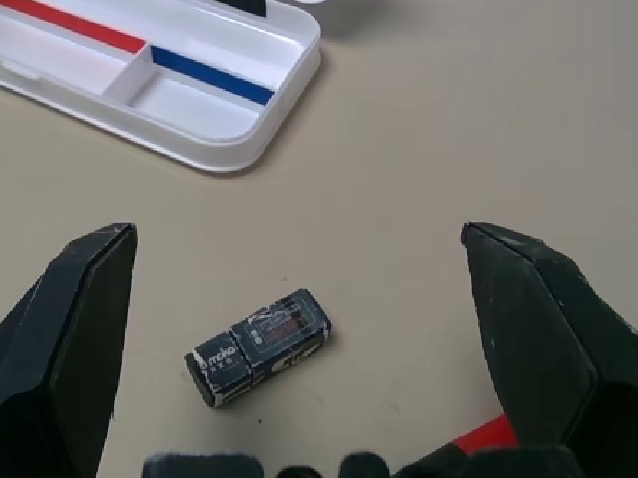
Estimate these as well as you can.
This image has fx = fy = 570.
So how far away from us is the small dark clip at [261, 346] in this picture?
16.8 centimeters.

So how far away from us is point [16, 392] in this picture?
7.0 centimeters.

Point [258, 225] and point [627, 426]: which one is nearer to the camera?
Point [627, 426].

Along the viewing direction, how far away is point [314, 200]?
20.9 centimeters.

